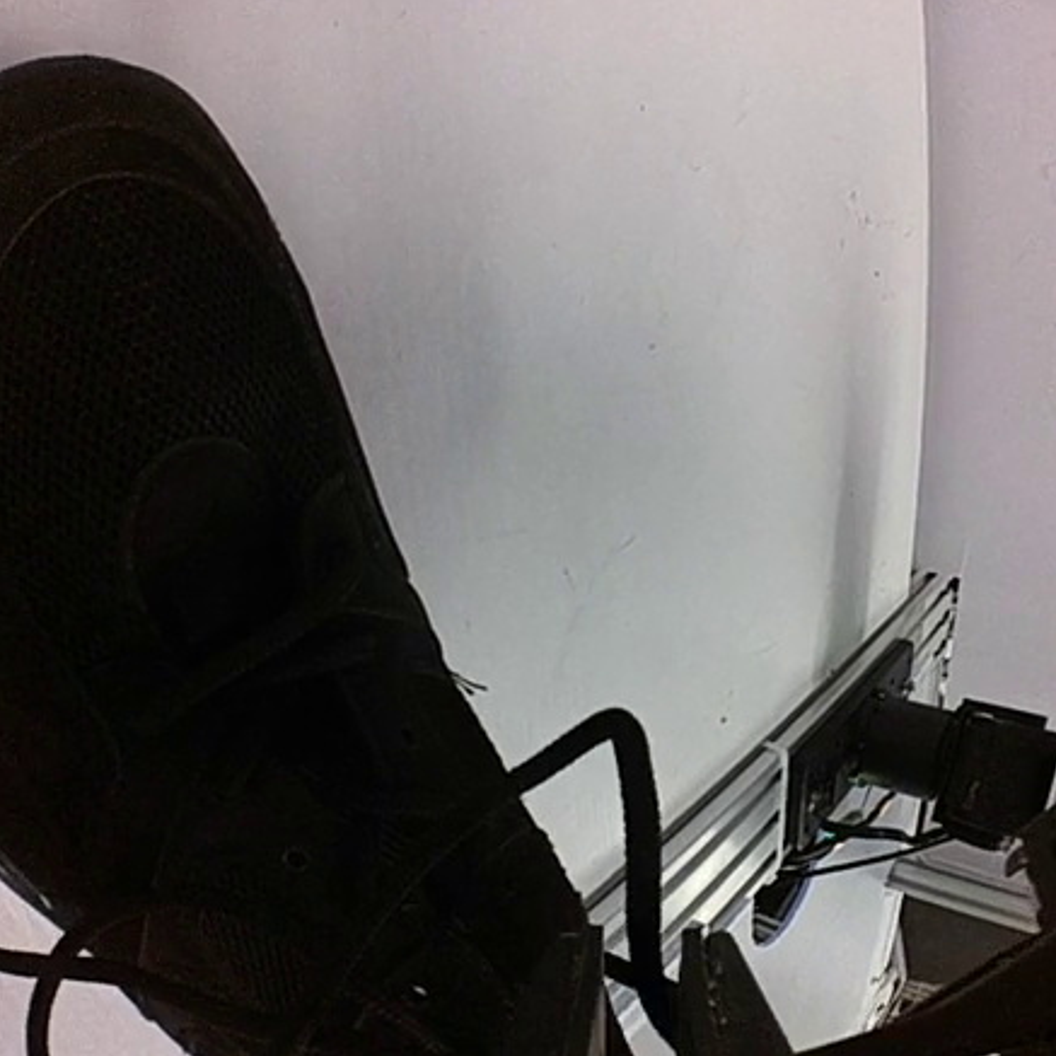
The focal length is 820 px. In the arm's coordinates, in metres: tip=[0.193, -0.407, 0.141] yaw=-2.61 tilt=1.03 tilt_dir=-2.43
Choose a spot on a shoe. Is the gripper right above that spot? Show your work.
Shoe: at (184, 714)
Going straight down, the gripper lands at: (392, 832)
Error right in the picture ≈ -0.022 m
Error up in the picture ≈ 0.024 m
Picture right, in the arm's axes = (cos(yaw), sin(yaw)) = (cos(-2.61), sin(-2.61)) = (-0.862, -0.507)
Picture up, in the arm's axes = (-sin(yaw), cos(yaw)) = (0.507, -0.862)
Move = error right * picture right + error up * picture up = -0.022 * (-0.862, -0.507) + 0.024 * (0.507, -0.862) = (0.031, -0.010) m
Target = tip + move = (0.193, -0.407) + (0.031, -0.010) = (0.224, -0.417) m
Distance to move = sqrt(0.031^2 + (-0.010)^2) = 0.033 m
Lined up (within 0.02 m)? 0.033 >= 0.02, so no
